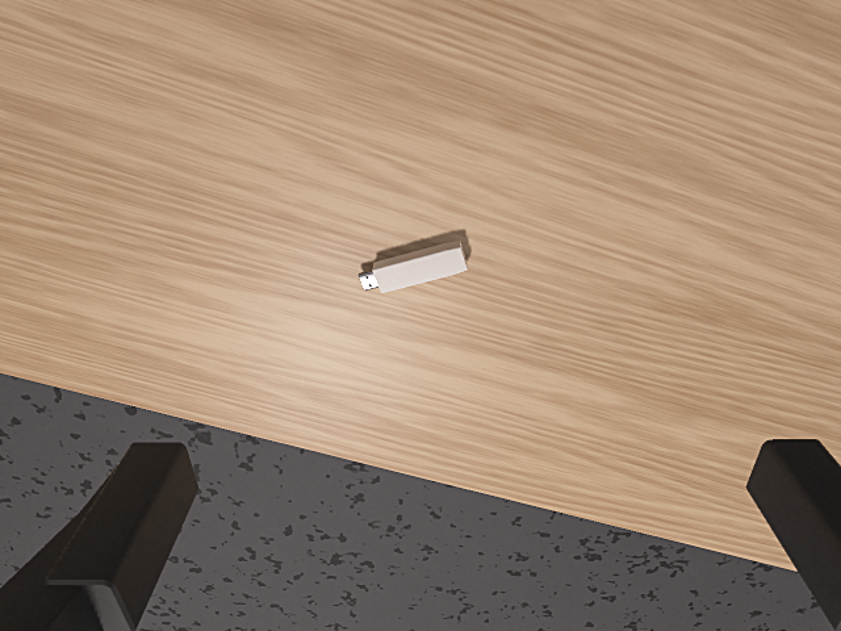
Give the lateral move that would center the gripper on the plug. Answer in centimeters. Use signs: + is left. +1.3
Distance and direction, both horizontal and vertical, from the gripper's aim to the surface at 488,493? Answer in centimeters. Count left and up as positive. (-2.5, -15.6)
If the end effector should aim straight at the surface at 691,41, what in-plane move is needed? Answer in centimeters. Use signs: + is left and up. (-7.7, +6.3)
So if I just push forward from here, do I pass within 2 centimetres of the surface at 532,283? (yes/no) No
